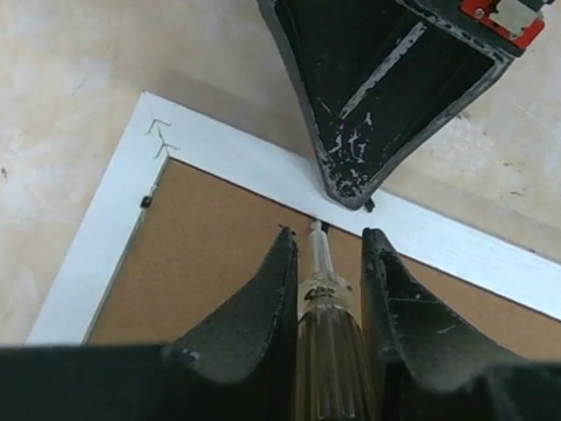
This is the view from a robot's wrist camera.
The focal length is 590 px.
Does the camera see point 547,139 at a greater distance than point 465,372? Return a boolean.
true

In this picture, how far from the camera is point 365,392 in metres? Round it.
0.10

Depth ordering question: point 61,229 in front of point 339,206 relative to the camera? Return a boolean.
false

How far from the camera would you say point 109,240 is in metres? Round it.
0.21

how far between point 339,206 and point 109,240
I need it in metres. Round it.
0.08

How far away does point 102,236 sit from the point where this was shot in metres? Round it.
0.21

